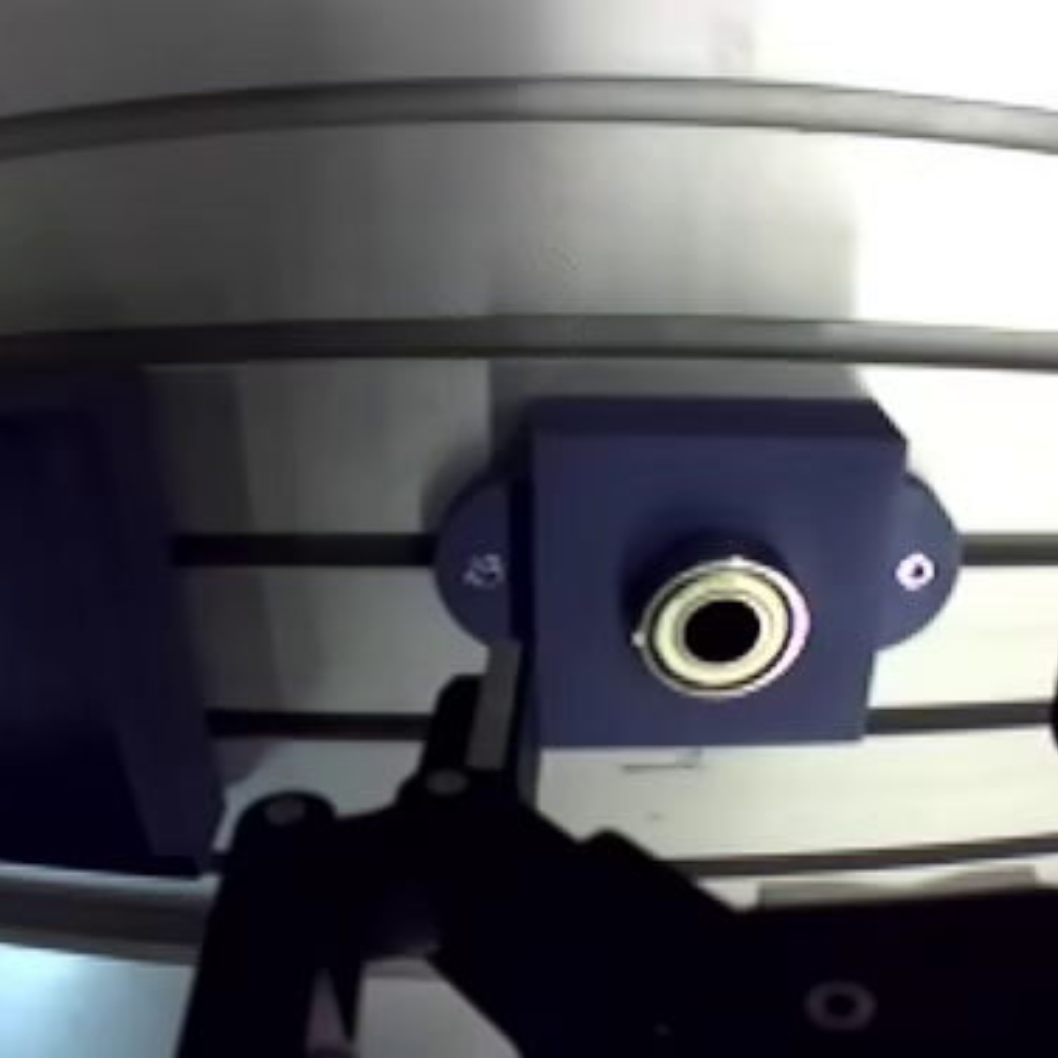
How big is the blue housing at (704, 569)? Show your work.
Physical span: about 11.9 cm
Opposite edges: (435, 580), (961, 560)
Span in pixels = sqrt((961 - 435)^2 + (580 - 560)^2) = 526 px
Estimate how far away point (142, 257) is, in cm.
20.9
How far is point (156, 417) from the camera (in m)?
0.226
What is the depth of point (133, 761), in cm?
23.3
